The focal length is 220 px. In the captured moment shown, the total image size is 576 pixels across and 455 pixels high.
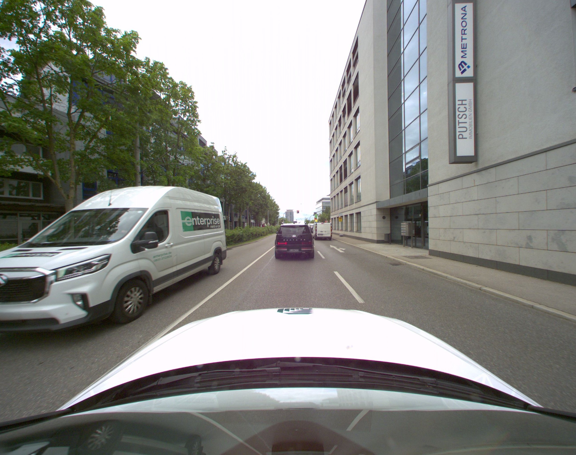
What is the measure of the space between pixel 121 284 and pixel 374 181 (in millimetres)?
17228

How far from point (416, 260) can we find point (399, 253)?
221 cm

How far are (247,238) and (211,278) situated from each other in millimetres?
16538

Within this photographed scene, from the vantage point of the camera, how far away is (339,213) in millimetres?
28723

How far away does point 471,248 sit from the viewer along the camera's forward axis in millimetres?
7812

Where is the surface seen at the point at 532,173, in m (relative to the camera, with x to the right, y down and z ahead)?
(6.42, -1.39, 5.76)

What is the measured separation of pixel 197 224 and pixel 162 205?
1366 millimetres

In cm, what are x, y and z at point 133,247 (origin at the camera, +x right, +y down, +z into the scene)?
(-286, 37, 389)

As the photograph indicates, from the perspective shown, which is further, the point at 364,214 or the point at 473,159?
the point at 364,214

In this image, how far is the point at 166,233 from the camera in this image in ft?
14.8

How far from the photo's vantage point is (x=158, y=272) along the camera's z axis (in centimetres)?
455

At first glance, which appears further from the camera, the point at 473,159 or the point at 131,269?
the point at 473,159

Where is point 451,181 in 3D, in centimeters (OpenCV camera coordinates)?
(646, -177, 874)

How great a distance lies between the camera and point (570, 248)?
498 centimetres

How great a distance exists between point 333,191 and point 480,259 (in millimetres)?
30030

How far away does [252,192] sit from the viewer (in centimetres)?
4308

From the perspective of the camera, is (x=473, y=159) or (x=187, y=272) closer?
(x=187, y=272)

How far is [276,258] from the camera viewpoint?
1031cm

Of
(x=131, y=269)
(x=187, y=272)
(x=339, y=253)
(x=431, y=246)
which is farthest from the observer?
(x=339, y=253)

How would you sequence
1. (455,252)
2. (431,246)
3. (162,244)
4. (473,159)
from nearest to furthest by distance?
(162,244)
(473,159)
(455,252)
(431,246)

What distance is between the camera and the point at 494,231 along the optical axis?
6.89m

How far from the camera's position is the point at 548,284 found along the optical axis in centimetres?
508

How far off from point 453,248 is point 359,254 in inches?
166
